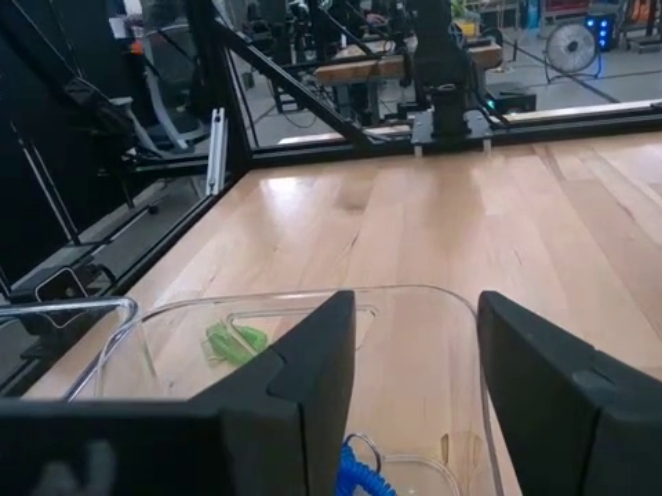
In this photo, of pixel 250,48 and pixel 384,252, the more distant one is pixel 250,48.
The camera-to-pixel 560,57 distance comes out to 300 centimetres.
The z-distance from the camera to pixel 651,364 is 27 centimetres.
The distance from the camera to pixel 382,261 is 44 centimetres.
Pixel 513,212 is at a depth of 48 centimetres.
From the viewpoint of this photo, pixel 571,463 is 6 centimetres away.
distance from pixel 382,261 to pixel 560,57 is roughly 330 centimetres
